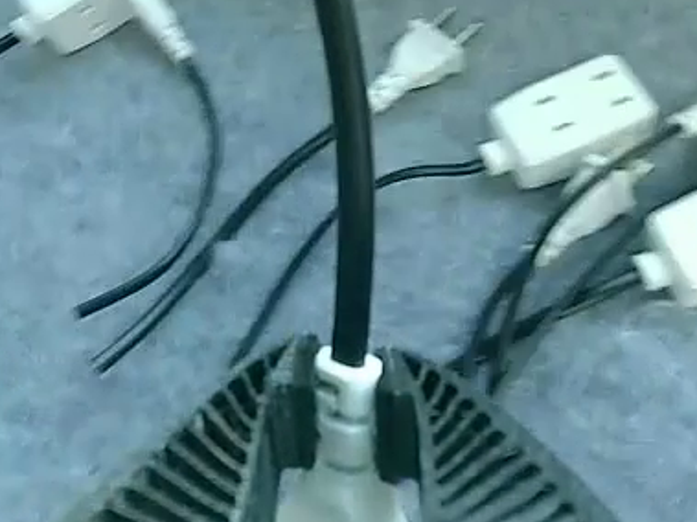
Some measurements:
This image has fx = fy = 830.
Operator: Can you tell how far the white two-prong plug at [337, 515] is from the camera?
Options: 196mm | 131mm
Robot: 131mm
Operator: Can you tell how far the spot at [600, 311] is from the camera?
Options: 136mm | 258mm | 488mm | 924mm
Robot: 258mm
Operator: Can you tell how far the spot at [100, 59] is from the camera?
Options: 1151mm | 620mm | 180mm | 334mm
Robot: 334mm
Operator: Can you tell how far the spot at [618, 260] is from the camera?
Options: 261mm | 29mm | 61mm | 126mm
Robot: 261mm
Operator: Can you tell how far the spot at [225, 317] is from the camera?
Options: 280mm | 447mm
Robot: 280mm
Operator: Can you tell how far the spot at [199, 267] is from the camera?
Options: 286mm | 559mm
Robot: 286mm
